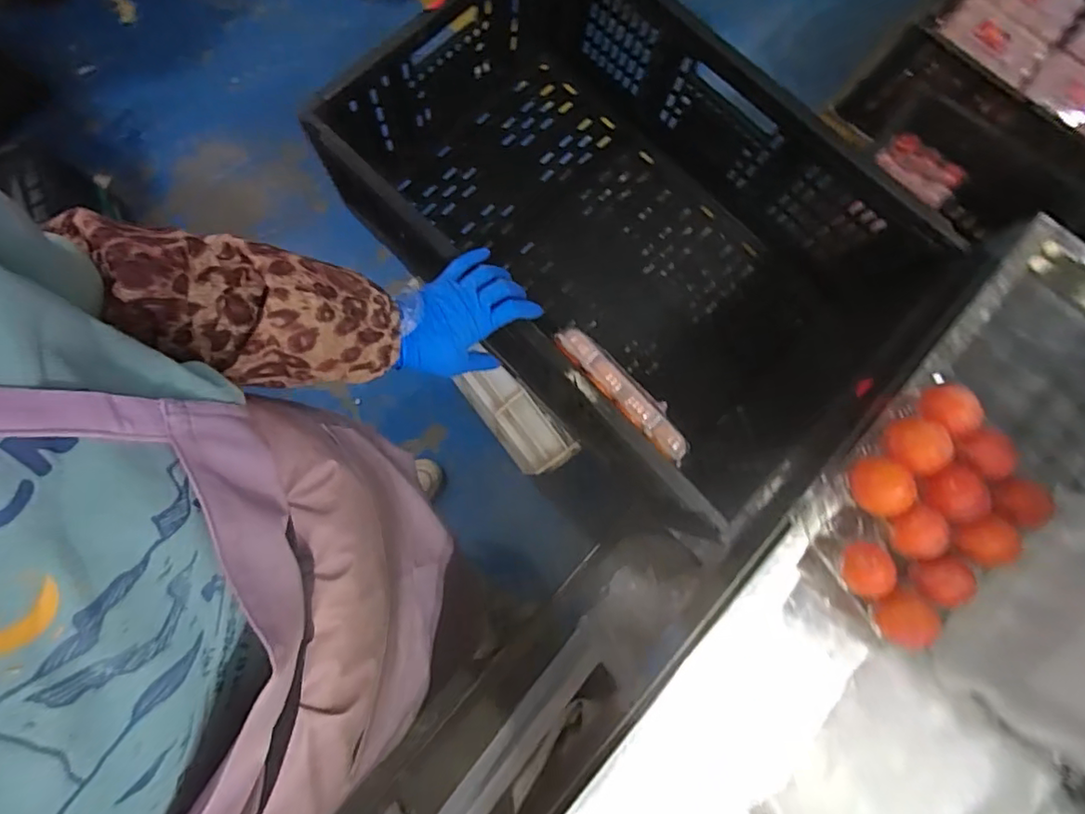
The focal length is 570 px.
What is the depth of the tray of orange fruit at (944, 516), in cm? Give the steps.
Opposite edges: (848, 593), (1006, 435)
True size ≈ 17.5 cm
Size in pixels = √((1006 − 848)² + (593 − 435)²) = 223 px
Distance from the camera = focal length × true size / size in pixels = 570 × 17.5 / 223 = 44.7 cm
